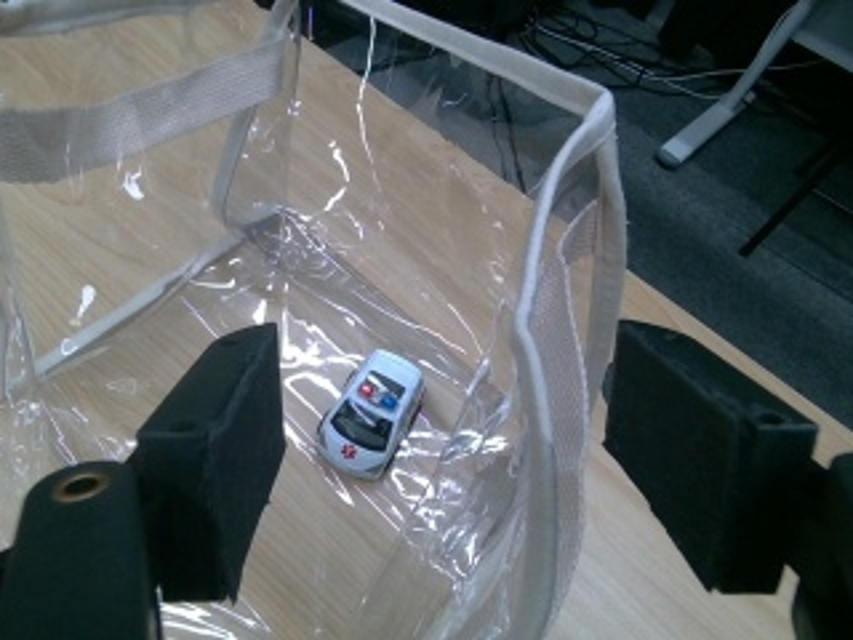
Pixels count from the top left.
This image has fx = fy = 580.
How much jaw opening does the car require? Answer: 1.5 inches
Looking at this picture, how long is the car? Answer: 2.6 inches
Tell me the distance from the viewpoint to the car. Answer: 11.2 inches
